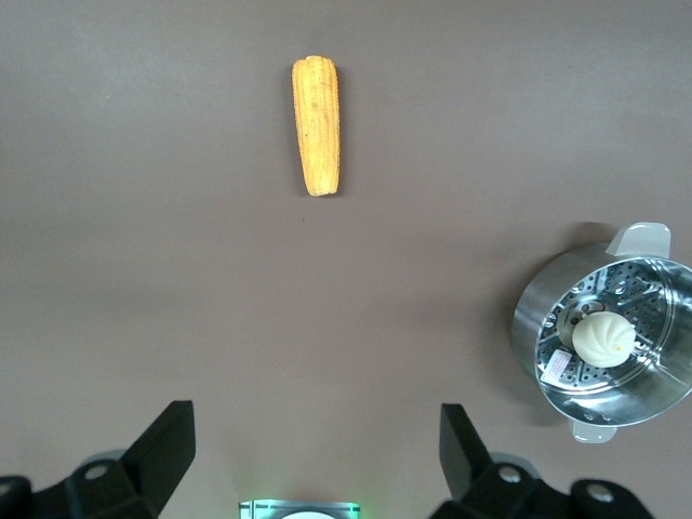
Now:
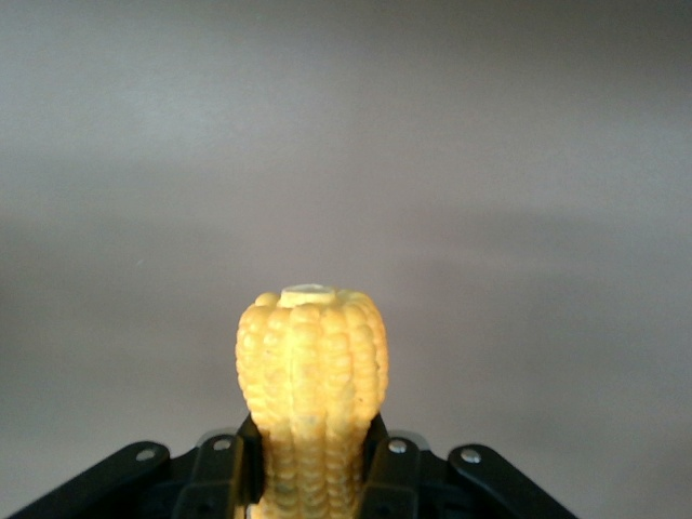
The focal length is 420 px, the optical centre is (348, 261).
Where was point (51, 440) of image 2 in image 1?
[46, 265]
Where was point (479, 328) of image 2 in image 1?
[367, 127]
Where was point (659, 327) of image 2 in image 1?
[489, 114]
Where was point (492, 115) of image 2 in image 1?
out of view
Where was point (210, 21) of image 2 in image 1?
out of view
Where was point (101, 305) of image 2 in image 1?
[77, 140]
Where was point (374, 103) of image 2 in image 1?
out of view
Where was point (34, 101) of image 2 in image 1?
out of view
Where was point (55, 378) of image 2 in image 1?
[45, 209]
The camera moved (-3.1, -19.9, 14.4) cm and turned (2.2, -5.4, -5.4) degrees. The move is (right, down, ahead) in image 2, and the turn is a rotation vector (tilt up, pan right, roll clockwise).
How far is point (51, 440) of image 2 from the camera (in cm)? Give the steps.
In image 1: (46, 265)
Lens distortion: small
Corrected for the turn = (46, 265) rotated by (-2.2, 5.4, 5.4) degrees = (103, 255)
Disparity in y = 255 - 440 = -185 px
Pixels from centre = 255 - 261 = -6 px
Depth = (focal length × move down - pixels from centre × move ahead) / disparity = (420 × (-19.9) - (-6) × 14.4) / (-185) = (-8358 - (-86.4)) / (-185) = -8271.6 / (-185) = 44.7 cm
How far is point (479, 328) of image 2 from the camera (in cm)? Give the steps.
In image 1: (367, 127)
Lens distortion: small
Corrected for the turn = (367, 127) rotated by (-2.2, 5.4, 5.4) degrees = (418, 148)
Disparity in y = 148 - 328 = -180 px
Pixels from centre = 148 - 261 = -113 px
Depth = (focal length × move down - pixels from centre × move ahead) / disparity = (420 × (-19.9) - (-113) × 14.4) / (-180) = (-8358 - (-1627.2)) / (-180) = -6730.8 / (-180) = 37.4 cm
